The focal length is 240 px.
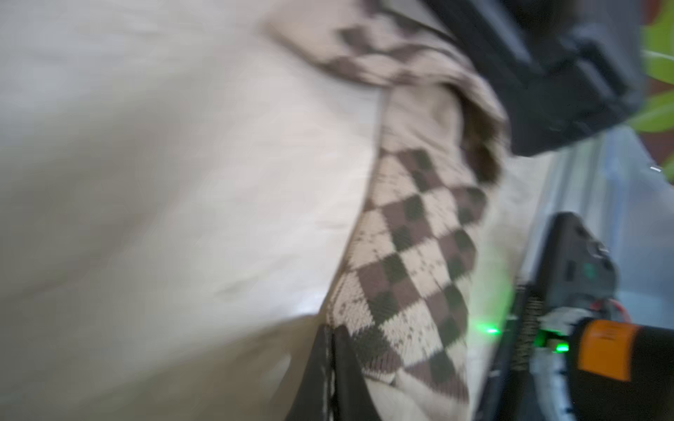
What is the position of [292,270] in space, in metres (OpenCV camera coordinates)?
(-0.018, 0.025, 0.100)

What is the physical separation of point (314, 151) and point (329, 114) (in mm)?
21

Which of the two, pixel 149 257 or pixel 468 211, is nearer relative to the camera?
pixel 149 257

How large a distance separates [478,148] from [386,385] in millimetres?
135

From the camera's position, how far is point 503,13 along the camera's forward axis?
126mm

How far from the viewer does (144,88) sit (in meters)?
0.091

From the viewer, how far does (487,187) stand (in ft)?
0.496

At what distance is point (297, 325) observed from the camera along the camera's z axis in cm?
9.7

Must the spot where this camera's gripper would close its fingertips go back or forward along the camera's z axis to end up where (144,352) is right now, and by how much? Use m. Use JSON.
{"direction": "back", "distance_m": 0.018}

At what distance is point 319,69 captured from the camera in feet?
0.404

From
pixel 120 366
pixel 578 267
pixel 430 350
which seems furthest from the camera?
pixel 578 267

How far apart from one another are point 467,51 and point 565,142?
0.083 metres

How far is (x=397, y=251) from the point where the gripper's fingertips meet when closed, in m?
0.048

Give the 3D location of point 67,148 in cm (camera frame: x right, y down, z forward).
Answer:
(-9.0, -1.8, 7.9)

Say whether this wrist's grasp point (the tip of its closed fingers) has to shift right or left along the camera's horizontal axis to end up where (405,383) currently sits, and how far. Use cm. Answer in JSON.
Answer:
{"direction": "right", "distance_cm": 3.1}

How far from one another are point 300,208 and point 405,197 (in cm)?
5.6

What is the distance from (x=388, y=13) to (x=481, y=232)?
0.462 feet

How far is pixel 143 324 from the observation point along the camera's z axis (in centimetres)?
7.8

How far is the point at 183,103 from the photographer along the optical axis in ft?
0.314

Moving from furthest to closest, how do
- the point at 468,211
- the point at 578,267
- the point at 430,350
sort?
the point at 578,267 > the point at 468,211 > the point at 430,350

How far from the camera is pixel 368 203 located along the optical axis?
0.119m

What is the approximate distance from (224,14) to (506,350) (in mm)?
223

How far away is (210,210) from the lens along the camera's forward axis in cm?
9.2

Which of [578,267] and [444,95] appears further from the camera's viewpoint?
[578,267]

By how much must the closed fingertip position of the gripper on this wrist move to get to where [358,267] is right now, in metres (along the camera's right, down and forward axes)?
(0.011, -0.024, 0.013)

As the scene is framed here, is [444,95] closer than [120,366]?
No

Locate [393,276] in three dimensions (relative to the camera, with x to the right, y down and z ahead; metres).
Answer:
(0.028, 0.031, 0.112)
